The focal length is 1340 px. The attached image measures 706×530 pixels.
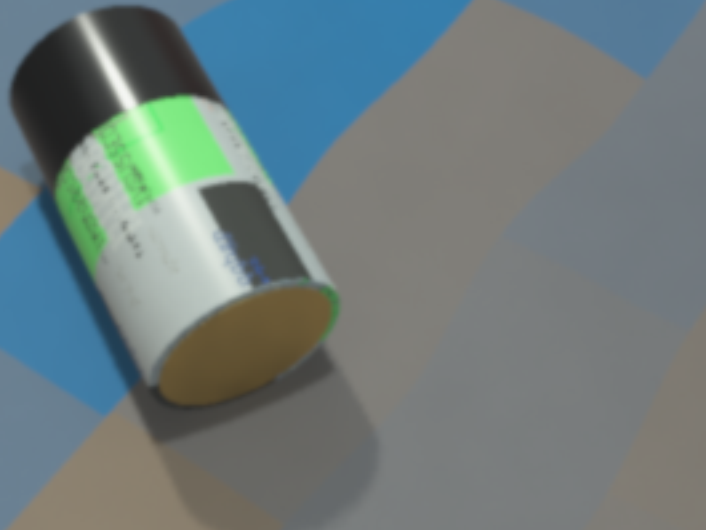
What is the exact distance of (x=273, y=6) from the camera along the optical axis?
27.2 cm

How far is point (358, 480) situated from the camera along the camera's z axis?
21.5 cm

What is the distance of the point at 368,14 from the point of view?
0.273 meters

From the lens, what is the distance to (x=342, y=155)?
0.827ft

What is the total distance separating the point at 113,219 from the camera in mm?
205

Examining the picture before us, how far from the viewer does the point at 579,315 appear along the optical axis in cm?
23.8
